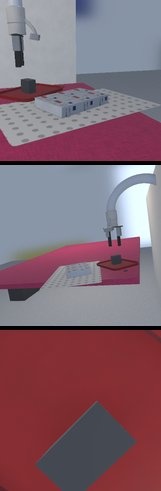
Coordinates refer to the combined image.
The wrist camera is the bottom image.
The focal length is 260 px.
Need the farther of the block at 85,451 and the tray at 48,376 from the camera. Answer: tray
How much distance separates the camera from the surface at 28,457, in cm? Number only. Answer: 21.9
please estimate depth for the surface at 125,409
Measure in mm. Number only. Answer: 213
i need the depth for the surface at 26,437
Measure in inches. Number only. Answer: 8.6
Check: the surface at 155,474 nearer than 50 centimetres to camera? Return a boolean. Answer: True
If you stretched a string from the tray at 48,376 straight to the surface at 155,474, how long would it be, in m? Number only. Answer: 0.120
